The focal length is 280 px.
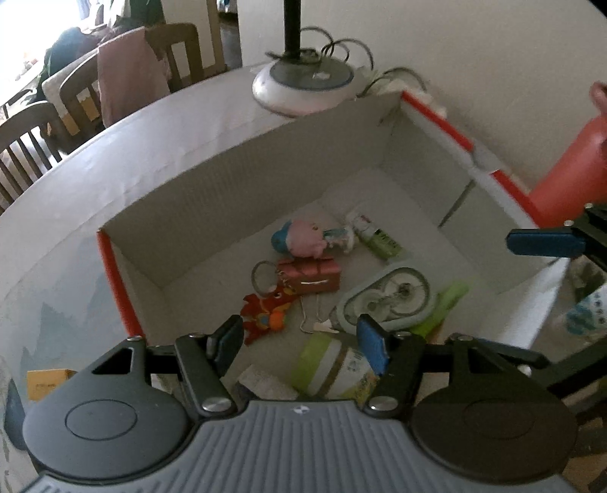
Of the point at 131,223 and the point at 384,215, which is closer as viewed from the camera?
the point at 131,223

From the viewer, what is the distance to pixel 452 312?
227 millimetres

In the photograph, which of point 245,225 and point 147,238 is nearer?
point 147,238

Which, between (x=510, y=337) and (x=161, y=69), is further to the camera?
(x=161, y=69)

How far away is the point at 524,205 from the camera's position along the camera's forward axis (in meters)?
0.16

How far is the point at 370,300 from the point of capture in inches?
8.12

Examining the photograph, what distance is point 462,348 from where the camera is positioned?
0.08 meters

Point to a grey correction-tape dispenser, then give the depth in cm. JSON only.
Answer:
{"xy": [387, 300], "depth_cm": 20.4}

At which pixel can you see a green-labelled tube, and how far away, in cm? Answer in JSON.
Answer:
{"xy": [376, 235], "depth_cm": 25.3}

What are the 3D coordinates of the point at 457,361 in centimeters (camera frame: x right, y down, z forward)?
(5.0, 3.5, 7.2)

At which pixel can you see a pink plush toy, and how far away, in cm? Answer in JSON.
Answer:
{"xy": [304, 237], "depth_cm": 23.5}

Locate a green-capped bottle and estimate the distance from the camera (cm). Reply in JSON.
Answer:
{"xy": [334, 364], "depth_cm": 17.9}

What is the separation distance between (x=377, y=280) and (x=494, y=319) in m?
0.12

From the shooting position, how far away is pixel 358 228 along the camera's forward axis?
10.16 inches

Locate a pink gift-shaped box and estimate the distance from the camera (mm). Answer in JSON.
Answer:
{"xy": [315, 275], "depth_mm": 227}

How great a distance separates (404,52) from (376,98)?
314 millimetres

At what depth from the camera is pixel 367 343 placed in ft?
0.36

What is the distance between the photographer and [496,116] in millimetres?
330

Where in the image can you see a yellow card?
(49, 383)

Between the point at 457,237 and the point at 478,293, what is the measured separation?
0.197ft

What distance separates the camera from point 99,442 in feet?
0.13

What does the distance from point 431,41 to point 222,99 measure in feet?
1.17

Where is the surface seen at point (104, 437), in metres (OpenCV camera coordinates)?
(-0.042, 0.041, 0.040)
